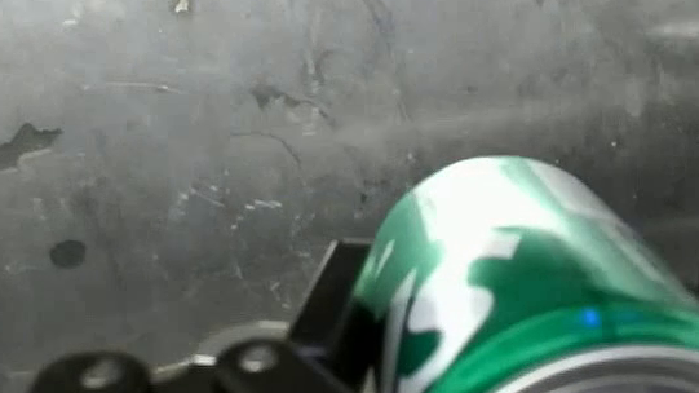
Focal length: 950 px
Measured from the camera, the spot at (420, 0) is 307mm away.
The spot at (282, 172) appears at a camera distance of 321mm.
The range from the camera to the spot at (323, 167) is 320mm.
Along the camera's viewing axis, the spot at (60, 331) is 336mm out.
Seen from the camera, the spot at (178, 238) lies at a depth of 327mm.
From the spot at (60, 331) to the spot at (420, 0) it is 170mm.
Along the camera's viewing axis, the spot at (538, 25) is 309mm out.
